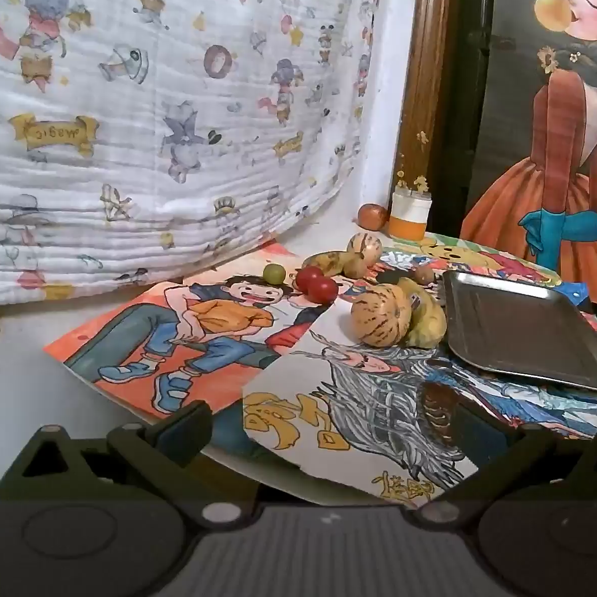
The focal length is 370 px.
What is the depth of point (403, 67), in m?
0.718
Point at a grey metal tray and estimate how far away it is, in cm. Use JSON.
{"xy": [505, 326], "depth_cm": 41.2}
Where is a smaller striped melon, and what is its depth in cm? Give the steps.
Location: (382, 311)
Edge pixels: (380, 284), (380, 346)
Size in pixels = 346 - 284 = 62 px
True size ≈ 5.1 cm
Depth = focal length * true size / size in pixels = 370 * 5.1 / 62 = 30.4 cm
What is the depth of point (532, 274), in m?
0.670
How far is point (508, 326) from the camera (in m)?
0.413
